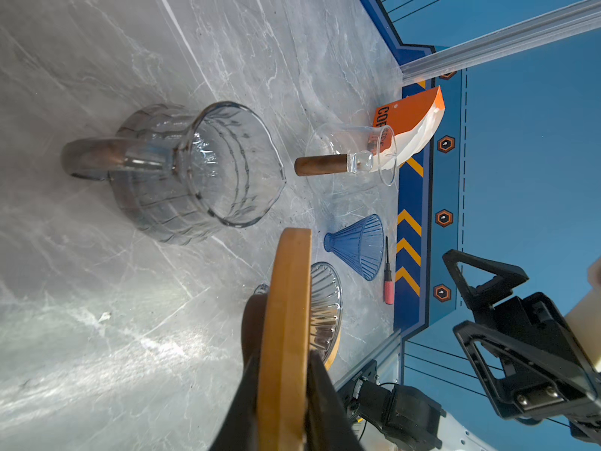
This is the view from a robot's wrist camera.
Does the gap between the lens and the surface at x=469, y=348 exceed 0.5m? No
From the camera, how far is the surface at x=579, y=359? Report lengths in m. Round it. 0.21m
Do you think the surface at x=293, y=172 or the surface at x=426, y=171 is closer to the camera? The surface at x=293, y=172
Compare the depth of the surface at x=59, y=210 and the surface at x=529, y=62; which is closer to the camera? The surface at x=59, y=210
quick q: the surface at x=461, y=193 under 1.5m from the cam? Yes
